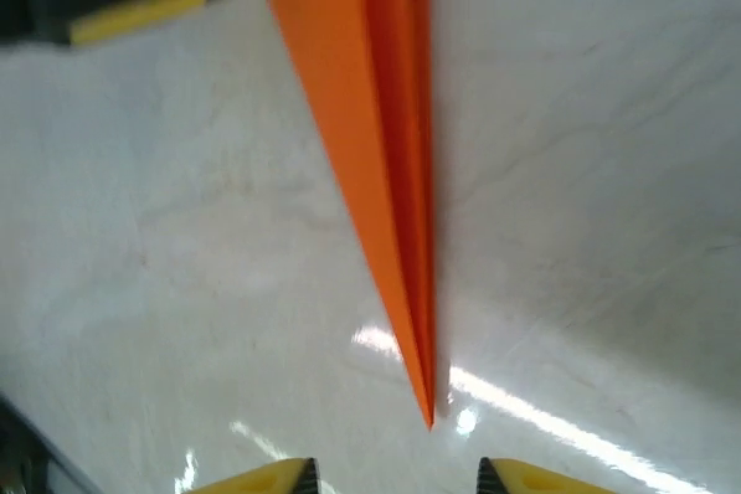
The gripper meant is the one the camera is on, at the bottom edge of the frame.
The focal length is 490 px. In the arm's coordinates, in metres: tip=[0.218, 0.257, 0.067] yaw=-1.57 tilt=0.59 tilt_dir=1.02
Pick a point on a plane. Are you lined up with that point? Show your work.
Plane: pixel (385, 186)
Going straight down, the gripper lands at: (500, 388)
Offset right in the image ≈ -0.037 m
Offset up in the image ≈ 0.060 m
Image right, in the arm's axes = (cos(yaw), sin(yaw)) = (cos(-1.57), sin(-1.57)) = (0.001, -1.000)
Image up, in the arm's axes = (-sin(yaw), cos(yaw)) = (1.000, 0.001)
Move = offset right × image right + offset up × image up = -0.037 × (0.001, -1.000) + 0.060 × (1.000, 0.001) = (0.060, 0.037) m
Goal = tip + move = (0.218, 0.257) + (0.060, 0.037) = (0.278, 0.294) m
Length of the move = √(0.060² + 0.037²) = 0.070 m
Lined up (within 0.02 m)? 0.070 ≥ 0.02, so no
